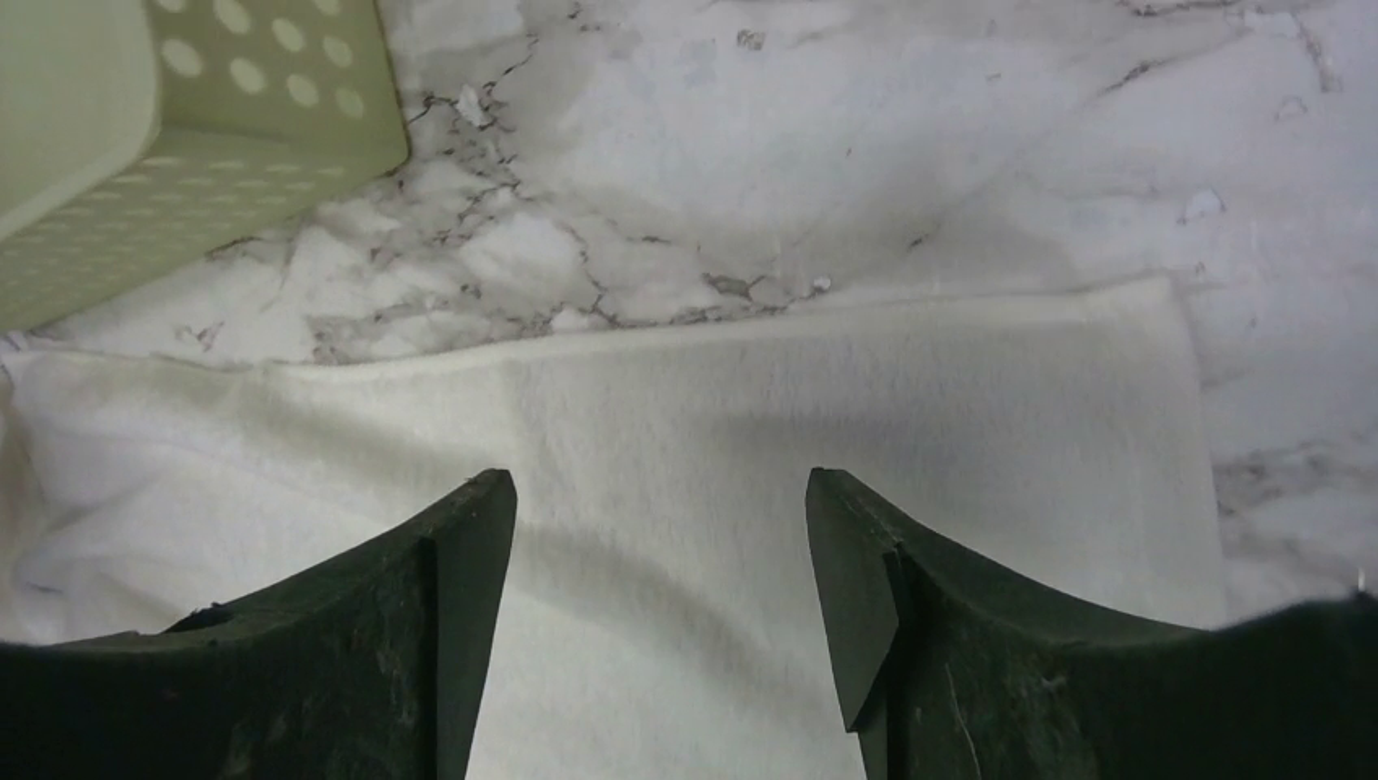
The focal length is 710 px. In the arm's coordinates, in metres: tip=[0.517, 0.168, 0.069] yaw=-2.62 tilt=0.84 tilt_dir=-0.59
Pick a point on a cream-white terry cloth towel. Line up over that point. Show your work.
Cream-white terry cloth towel: at (1006, 410)
Spot straight below the gripper: (747, 438)
Error right in the image ≈ 0.064 m
Error up in the image ≈ 0.012 m
Image right, in the arm's axes = (cos(yaw), sin(yaw)) = (cos(-2.62), sin(-2.62)) = (-0.867, -0.498)
Image up, in the arm's axes = (-sin(yaw), cos(yaw)) = (0.498, -0.867)
Move = error right × image right + error up × image up = 0.064 × (-0.867, -0.498) + 0.012 × (0.498, -0.867) = (-0.050, -0.042) m
New position = tip + move = (0.517, 0.168) + (-0.050, -0.042) = (0.467, 0.126) m
Distance to move = √((-0.050)² + (-0.042)²) = 0.065 m
Already lined up (within 0.02 m)? 0.065 ≥ 0.02, so no
